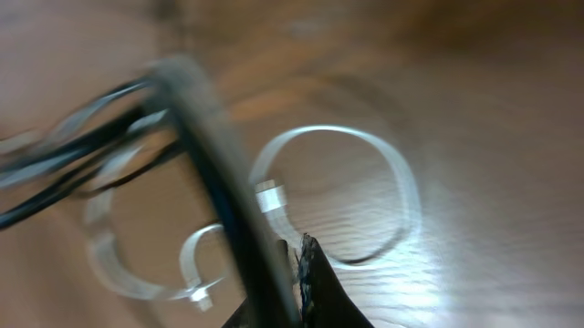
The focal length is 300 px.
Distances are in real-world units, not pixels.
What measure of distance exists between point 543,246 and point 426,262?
6.2 cm

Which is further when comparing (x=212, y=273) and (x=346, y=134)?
(x=212, y=273)

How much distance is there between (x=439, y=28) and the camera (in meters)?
0.16

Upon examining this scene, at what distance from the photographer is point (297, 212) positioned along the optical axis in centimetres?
23.2

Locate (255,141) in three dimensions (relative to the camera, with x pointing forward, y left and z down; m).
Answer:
(0.236, 0.026, -0.017)

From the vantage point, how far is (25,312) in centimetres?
60.2

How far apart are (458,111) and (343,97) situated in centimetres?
6.8

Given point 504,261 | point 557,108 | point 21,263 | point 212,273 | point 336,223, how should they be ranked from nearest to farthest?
point 557,108 → point 504,261 → point 336,223 → point 212,273 → point 21,263

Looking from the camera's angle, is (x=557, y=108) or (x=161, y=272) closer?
(x=557, y=108)

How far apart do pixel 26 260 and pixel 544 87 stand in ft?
2.45

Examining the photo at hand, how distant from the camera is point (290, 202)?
23.3 centimetres

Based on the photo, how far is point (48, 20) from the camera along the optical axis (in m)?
0.33

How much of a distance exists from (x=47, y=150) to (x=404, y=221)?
45.9 cm

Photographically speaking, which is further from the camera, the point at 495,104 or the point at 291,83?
the point at 291,83

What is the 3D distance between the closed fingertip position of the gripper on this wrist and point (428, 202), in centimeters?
12.6

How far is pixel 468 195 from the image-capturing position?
0.567ft

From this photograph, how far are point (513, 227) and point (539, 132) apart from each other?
2.14 inches

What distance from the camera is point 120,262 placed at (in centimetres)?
37.8

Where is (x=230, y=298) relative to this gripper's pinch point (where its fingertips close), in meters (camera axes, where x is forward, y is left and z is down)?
(0.198, 0.058, 0.100)

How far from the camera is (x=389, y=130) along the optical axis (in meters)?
0.19

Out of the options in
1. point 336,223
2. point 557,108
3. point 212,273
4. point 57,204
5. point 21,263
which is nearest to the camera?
point 557,108

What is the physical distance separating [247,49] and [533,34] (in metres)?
0.17

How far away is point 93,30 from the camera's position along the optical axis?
0.30 metres

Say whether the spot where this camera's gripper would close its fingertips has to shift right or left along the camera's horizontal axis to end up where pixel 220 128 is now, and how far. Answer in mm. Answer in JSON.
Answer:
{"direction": "left", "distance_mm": 58}

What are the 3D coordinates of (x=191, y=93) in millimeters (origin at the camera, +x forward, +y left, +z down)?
(256, 85, -60)

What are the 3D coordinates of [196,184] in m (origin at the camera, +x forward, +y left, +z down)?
(0.278, 0.087, 0.021)

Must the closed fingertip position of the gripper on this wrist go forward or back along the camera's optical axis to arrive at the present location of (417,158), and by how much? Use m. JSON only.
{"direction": "forward", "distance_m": 0.087}
